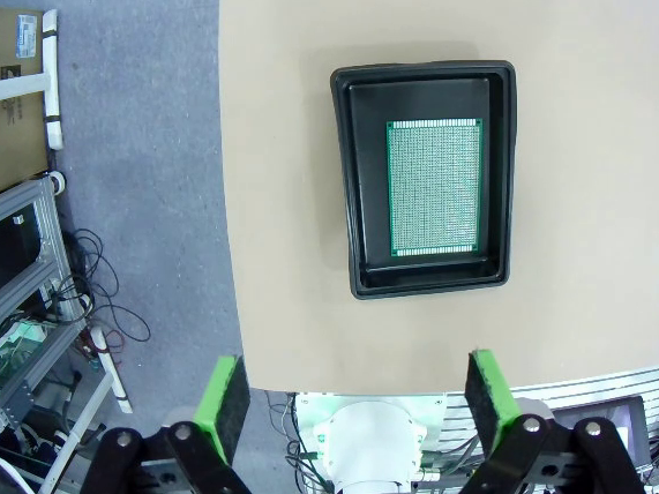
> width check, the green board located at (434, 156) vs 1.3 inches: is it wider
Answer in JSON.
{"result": true}
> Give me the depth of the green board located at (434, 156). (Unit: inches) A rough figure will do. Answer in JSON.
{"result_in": 13}
